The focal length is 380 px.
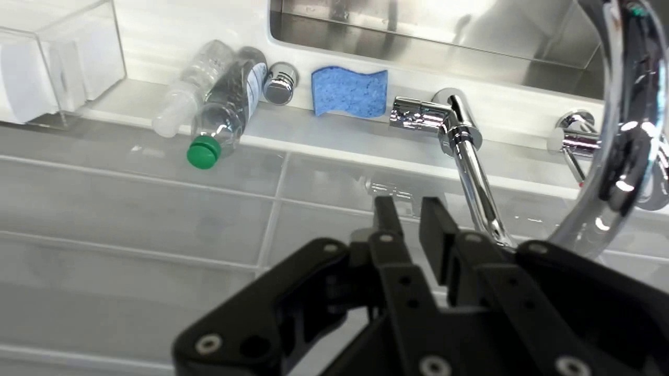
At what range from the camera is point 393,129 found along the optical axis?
0.586 meters

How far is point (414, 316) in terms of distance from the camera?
0.083m

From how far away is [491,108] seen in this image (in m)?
0.581

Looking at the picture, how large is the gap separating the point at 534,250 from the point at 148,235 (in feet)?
1.217

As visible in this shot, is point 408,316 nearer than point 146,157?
Yes

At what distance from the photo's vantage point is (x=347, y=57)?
21.44 inches

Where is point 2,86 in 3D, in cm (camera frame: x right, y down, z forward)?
(-32.7, -10.1, 37.5)

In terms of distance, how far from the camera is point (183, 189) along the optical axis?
17.41 inches

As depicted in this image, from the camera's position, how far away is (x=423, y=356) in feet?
0.230

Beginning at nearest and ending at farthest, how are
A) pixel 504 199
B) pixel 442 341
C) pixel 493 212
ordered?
pixel 442 341
pixel 493 212
pixel 504 199

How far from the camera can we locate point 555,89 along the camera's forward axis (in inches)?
23.41

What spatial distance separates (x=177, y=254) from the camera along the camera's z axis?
0.379 metres

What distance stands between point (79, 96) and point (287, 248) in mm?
329

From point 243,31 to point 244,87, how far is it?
0.120 meters

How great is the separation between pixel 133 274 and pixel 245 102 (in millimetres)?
220

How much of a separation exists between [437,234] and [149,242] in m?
0.327

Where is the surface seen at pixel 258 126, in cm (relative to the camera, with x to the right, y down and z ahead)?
(-11.0, -8.8, 53.7)

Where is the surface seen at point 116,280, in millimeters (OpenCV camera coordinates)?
(-199, 83, 347)

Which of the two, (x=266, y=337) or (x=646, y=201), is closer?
(x=266, y=337)

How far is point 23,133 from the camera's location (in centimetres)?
45.3

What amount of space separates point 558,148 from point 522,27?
262mm

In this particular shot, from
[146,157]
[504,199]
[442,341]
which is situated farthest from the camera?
[504,199]
